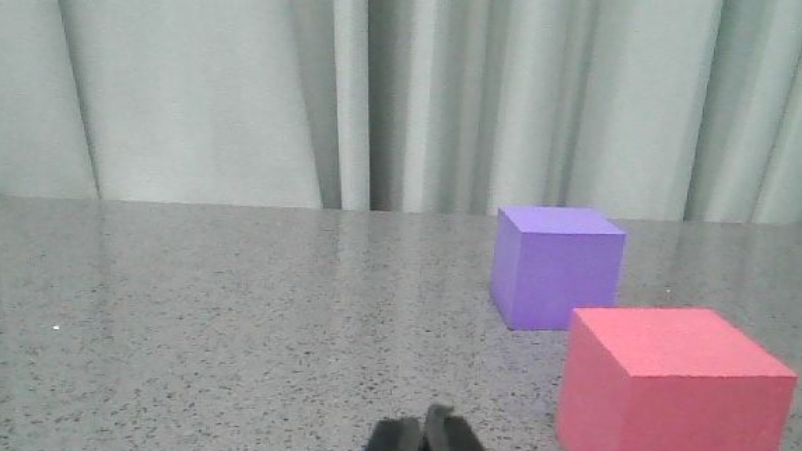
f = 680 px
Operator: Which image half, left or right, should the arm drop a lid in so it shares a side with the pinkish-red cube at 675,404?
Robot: Right
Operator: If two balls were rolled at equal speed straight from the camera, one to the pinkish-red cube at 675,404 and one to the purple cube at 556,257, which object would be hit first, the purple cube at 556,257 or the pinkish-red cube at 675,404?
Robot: The pinkish-red cube
